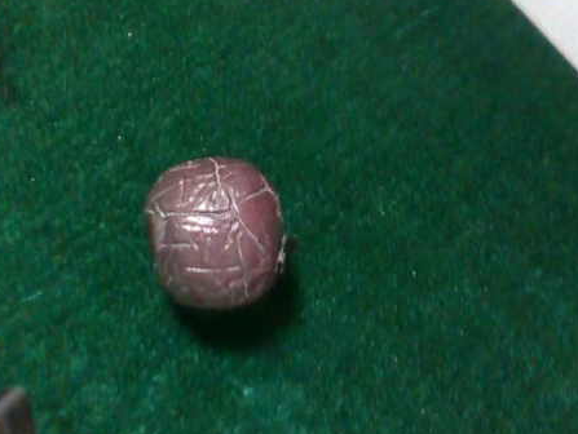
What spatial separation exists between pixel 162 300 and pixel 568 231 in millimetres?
190

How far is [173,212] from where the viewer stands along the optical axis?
285 millimetres

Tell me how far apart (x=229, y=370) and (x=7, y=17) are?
0.181 m

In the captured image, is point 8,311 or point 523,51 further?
point 523,51

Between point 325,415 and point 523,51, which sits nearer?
point 325,415

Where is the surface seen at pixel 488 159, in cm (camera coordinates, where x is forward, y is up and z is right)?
(37.1, 2.7, 9.4)

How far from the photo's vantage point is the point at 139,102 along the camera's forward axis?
35.1 centimetres

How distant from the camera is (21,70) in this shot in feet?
1.137

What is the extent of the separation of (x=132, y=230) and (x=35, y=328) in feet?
0.181

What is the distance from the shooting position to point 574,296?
361mm

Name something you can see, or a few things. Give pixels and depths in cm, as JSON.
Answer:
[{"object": "ball", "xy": [214, 234], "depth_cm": 28.1}, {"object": "green cloth", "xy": [484, 309], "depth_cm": 35.3}]

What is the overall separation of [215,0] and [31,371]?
7.20 inches

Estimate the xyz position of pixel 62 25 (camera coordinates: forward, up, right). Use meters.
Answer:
(0.354, 0.084, -0.099)

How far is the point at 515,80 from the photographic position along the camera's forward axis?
383 millimetres

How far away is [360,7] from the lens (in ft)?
1.248

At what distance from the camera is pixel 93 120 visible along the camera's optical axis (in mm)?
346

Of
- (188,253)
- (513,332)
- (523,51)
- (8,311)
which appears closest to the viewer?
(188,253)

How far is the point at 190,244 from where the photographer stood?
282 mm
